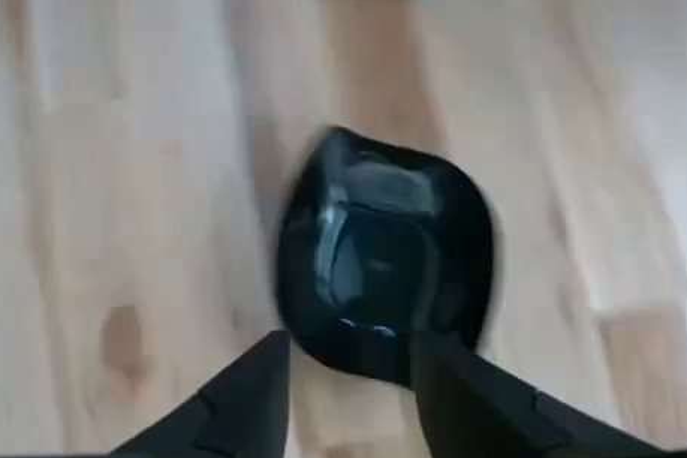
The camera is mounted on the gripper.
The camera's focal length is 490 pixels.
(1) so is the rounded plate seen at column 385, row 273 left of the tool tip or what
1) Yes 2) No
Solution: 2)
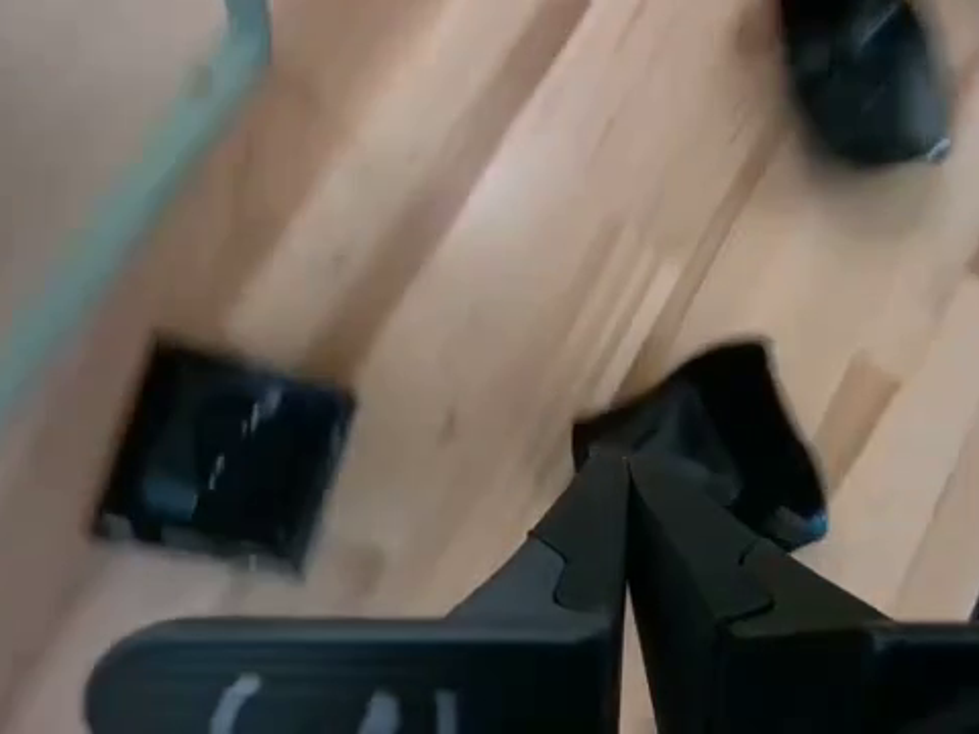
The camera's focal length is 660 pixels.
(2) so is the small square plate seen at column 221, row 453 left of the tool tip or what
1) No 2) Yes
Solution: 2)
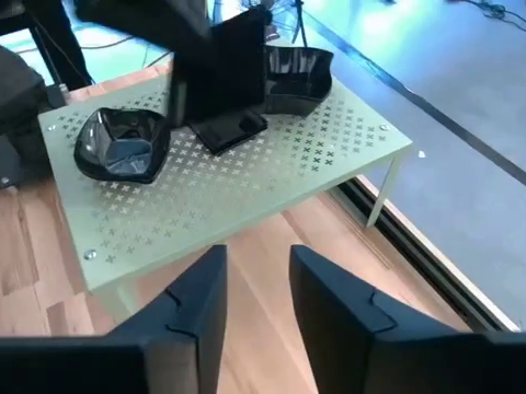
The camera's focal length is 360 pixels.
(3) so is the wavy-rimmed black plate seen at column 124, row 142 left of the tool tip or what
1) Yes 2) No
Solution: 1)
